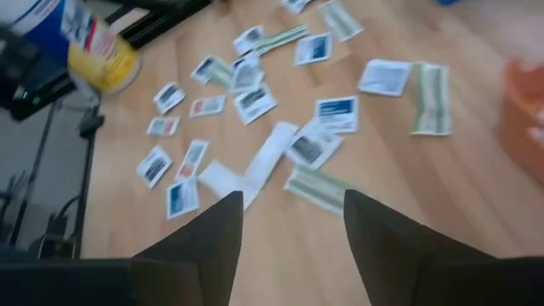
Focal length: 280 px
[request] Need depth of the white printed packet near (384, 77) from the camera.
A: 683 mm
B: 323 mm
[reply] B
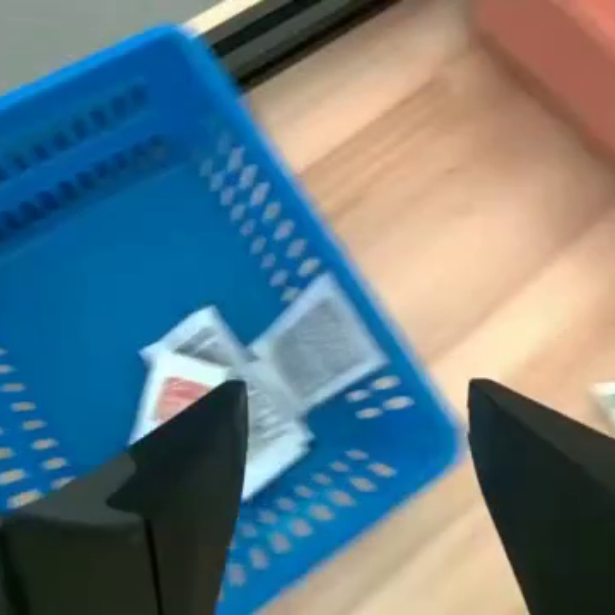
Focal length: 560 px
[request] Need depth of the blue bin near (93, 210) from the camera.
A: 199 mm
B: 100 mm
C: 25 mm
D: 50 mm
[reply] A
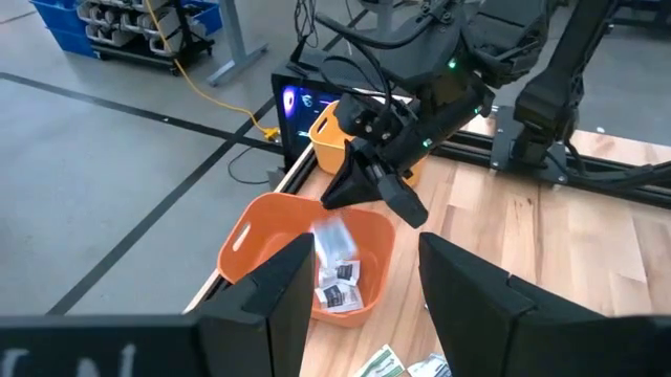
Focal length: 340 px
[request] Need depth of the orange bin near (280, 215) from the camera.
A: 1077 mm
B: 500 mm
[reply] B
